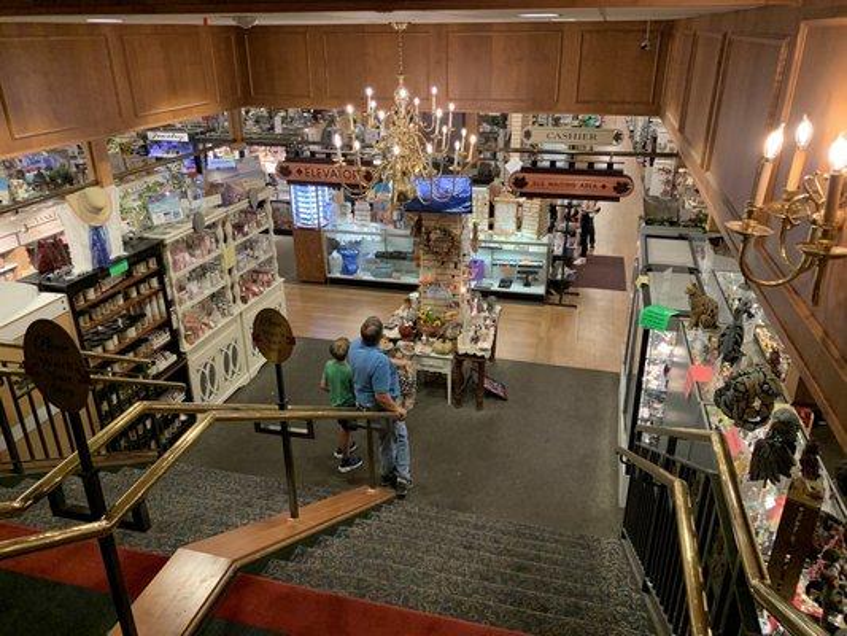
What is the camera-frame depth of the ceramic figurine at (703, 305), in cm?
472.7
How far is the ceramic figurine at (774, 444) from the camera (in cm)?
293.0
